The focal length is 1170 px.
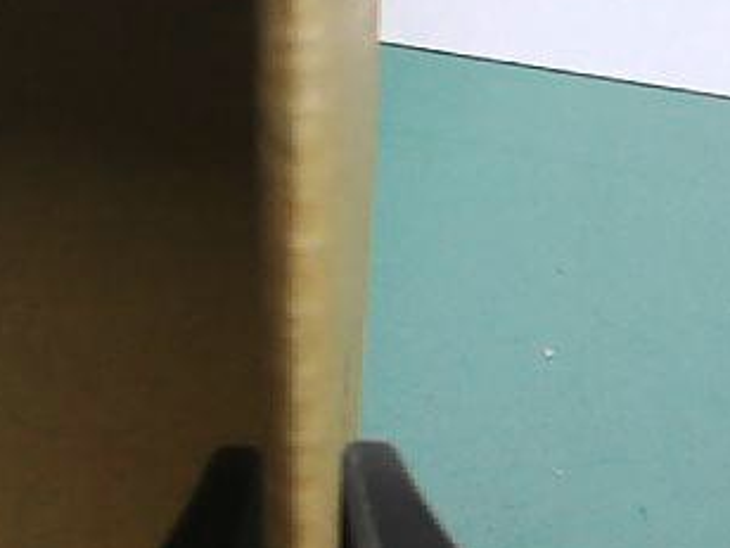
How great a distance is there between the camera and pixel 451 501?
0.458 meters

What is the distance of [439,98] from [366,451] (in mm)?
459

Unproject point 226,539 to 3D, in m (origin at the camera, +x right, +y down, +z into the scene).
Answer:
(-0.012, 0.022, 0.098)

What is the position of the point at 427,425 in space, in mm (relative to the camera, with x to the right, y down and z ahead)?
(25, 60, 474)

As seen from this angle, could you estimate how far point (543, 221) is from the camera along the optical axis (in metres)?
0.530

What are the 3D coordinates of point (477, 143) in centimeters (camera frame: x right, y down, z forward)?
(5.3, -6.1, 55.1)

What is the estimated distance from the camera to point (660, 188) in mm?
543

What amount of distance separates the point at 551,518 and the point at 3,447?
0.319 metres

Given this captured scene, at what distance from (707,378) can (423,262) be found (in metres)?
0.125

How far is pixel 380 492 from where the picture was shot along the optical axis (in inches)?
4.22

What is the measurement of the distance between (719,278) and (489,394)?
4.65 inches

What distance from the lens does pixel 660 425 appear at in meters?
0.480

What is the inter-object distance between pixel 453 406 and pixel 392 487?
0.373 meters

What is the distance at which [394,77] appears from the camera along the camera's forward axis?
0.570 metres

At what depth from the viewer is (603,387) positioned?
0.488 m

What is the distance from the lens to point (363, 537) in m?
0.099

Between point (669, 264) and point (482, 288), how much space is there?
0.083 metres

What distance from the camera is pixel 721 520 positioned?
0.461 m
